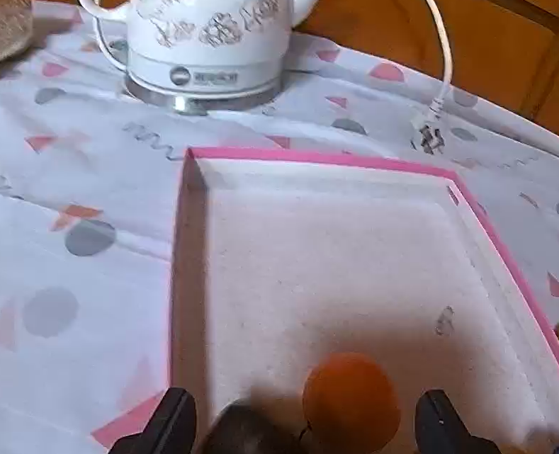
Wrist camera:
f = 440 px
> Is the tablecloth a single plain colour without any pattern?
No, the tablecloth is decorated with coloured shapes.
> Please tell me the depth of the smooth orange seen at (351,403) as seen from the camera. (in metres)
0.14 m
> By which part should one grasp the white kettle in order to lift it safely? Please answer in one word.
Handle
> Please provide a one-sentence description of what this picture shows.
A round orange object and a dark object lie at the near end of a shallow white tray with a pink rim, which rests on a patterned tablecloth in front of a white kettle with a floral design.
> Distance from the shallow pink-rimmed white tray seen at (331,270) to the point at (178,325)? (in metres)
0.09 m
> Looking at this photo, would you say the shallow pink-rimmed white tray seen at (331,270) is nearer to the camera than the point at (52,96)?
Yes
